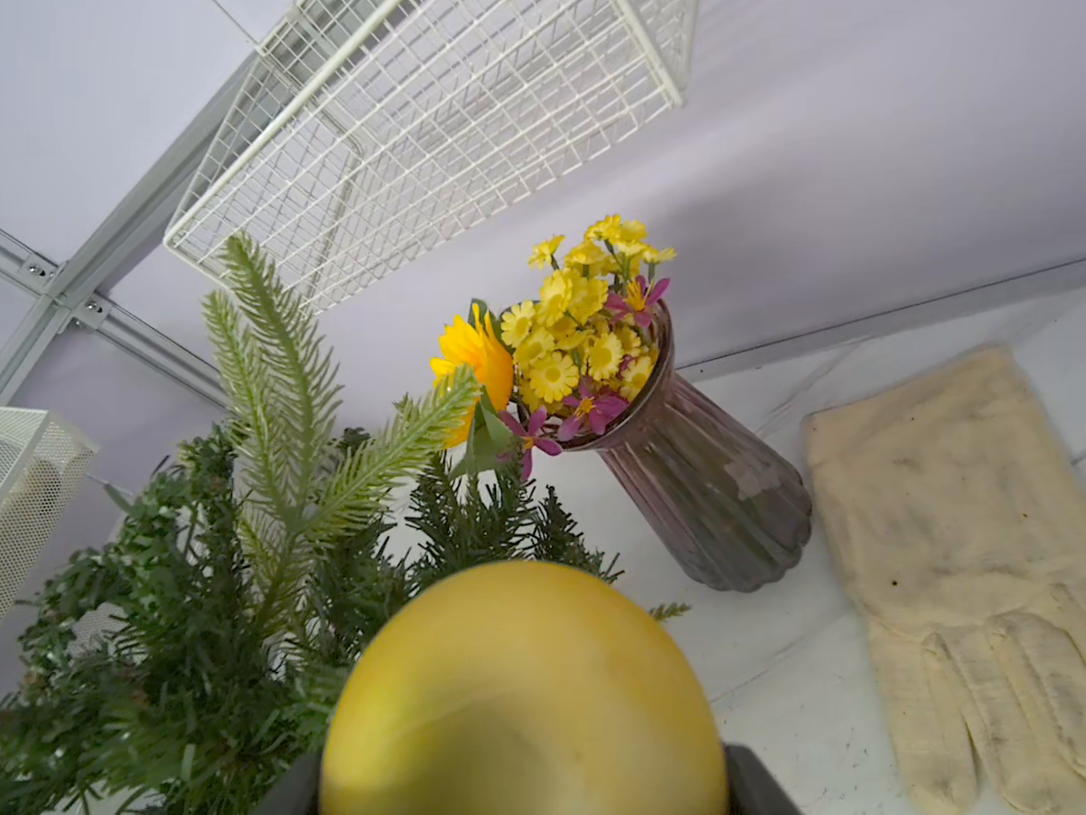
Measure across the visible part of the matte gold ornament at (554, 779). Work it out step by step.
Physical size ~ 5.3 cm
Endpoints: (322, 779), (725, 779)
Apparent size = 725 - 322 = 403 px
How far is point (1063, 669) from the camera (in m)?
0.31
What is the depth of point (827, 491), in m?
0.43
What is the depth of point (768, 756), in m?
0.38
